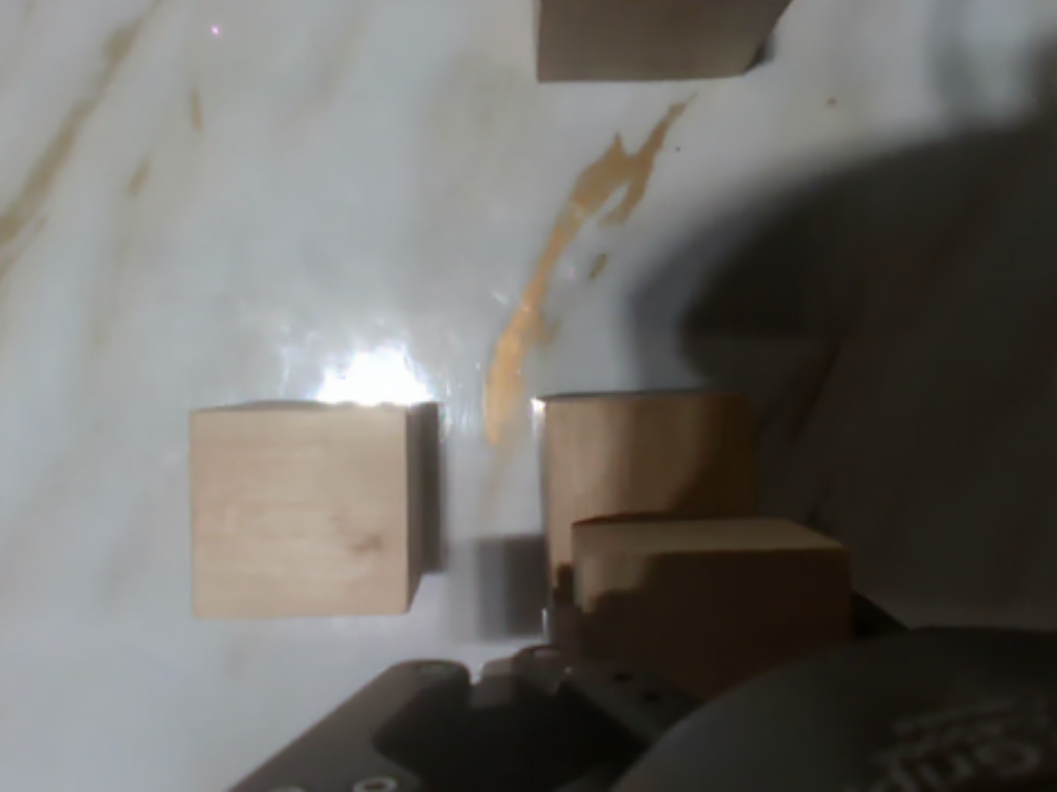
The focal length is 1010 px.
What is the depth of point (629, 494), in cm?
23.2
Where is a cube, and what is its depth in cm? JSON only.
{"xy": [647, 461], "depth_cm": 23.2}
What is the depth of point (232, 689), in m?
0.284
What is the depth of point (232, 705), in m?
0.284
